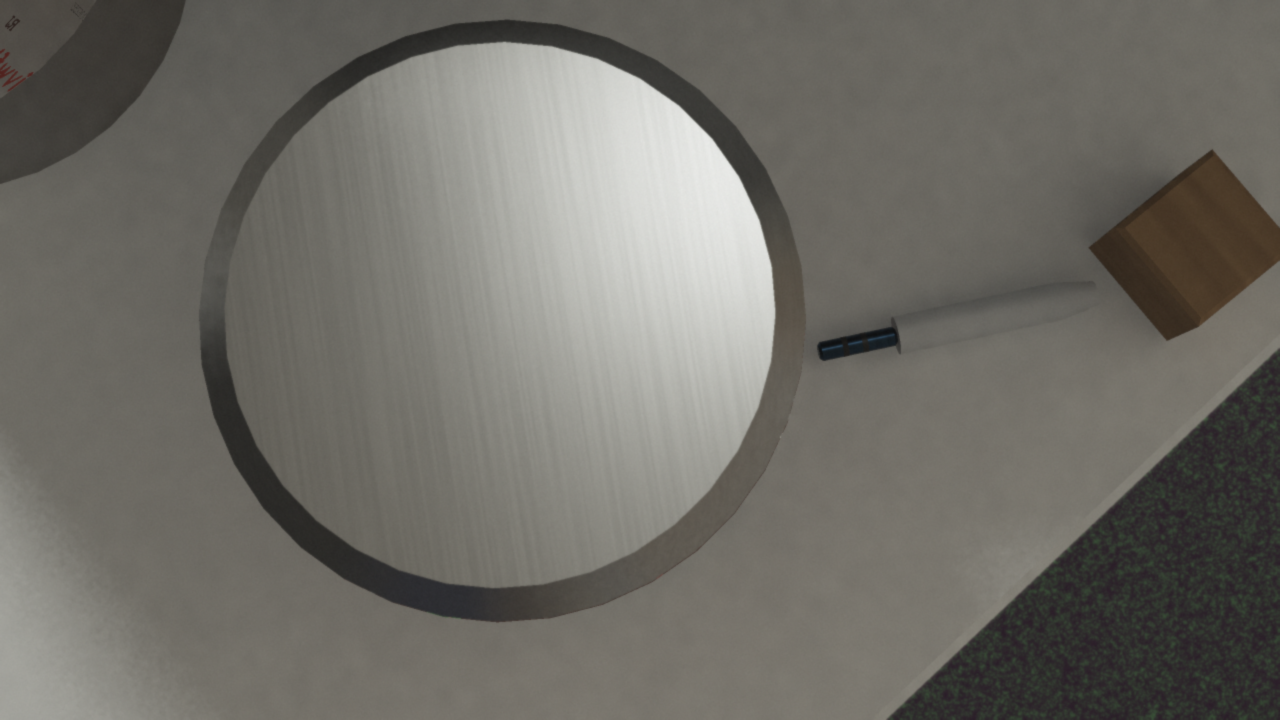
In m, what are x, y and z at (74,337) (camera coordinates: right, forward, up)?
(-0.101, 0.339, 0.004)

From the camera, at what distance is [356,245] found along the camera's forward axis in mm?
229

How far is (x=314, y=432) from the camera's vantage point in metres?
0.23

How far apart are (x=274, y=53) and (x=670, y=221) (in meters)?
0.14

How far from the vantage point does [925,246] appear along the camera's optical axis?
13.38 inches

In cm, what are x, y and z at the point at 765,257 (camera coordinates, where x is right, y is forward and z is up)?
(1.5, 22.8, 1.2)

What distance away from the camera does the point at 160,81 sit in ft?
1.13

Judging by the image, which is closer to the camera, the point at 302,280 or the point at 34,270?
the point at 302,280

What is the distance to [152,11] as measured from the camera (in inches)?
12.97

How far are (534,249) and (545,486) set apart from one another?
0.03 meters

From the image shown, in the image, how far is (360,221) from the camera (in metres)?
0.23

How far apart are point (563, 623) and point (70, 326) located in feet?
0.34

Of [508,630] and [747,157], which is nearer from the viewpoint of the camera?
[747,157]

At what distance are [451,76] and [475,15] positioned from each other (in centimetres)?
11.8

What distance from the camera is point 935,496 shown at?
1.099 ft

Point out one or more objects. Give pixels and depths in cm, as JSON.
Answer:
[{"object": "block", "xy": [1190, 247], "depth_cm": 31.8}]

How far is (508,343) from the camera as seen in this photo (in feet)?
0.75
